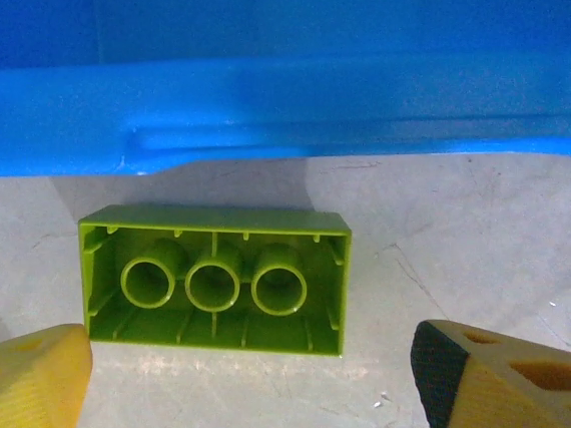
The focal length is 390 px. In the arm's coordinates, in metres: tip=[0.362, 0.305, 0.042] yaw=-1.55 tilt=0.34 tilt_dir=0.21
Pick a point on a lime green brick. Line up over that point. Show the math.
Lime green brick: pixel (215, 279)
Spot straight below the gripper: (252, 338)
Error right in the picture ≈ -0.011 m
Error up in the picture ≈ 0.011 m
Picture right, in the arm's axes = (cos(yaw), sin(yaw)) = (cos(-1.55), sin(-1.55)) = (0.021, -1.000)
Picture up, in the arm's axes = (-sin(yaw), cos(yaw)) = (1.000, 0.021)
Move = error right × picture right + error up × picture up = -0.011 × (0.021, -1.000) + 0.011 × (1.000, 0.021) = (0.011, 0.011) m
Target = tip + move = (0.362, 0.305) + (0.011, 0.011) = (0.373, 0.316) m
Length of the move = √(0.011² + 0.011²) = 0.016 m
Lined up to begin with (within 0.02 m)? 0.016 < 0.02, so yes
